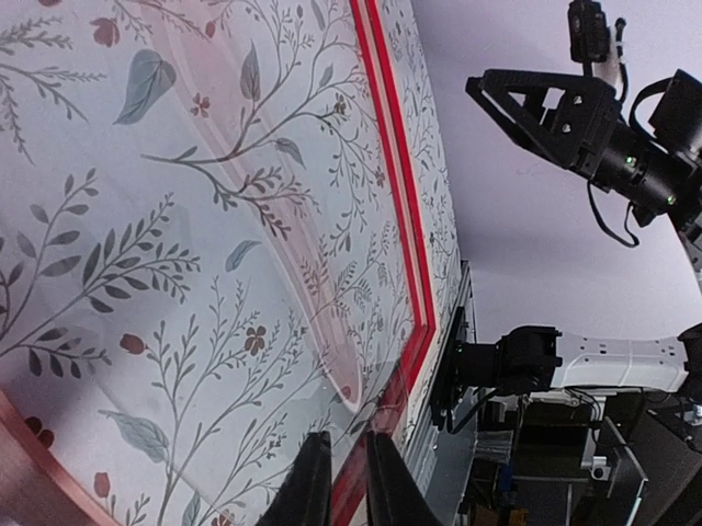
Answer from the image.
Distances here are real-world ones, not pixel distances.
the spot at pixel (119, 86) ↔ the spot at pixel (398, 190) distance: 248 mm
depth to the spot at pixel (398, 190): 316 mm
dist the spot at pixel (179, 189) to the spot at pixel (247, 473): 127 mm
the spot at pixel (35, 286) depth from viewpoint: 77 mm
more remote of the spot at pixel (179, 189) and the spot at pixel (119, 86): the spot at pixel (179, 189)
